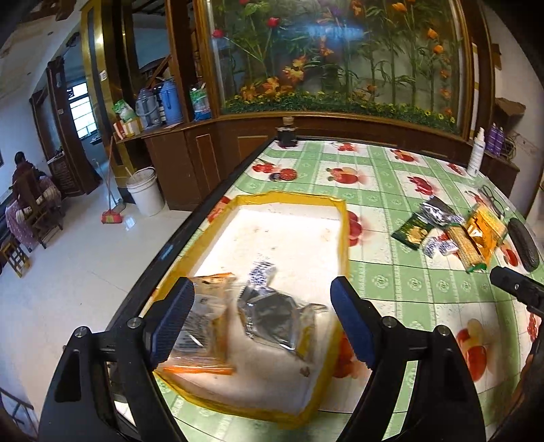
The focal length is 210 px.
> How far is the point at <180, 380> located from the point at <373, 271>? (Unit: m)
0.262
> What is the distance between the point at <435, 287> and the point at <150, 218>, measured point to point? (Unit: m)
2.035
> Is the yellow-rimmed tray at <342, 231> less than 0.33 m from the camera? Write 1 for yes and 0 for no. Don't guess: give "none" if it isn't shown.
1
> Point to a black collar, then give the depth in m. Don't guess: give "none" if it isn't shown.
none
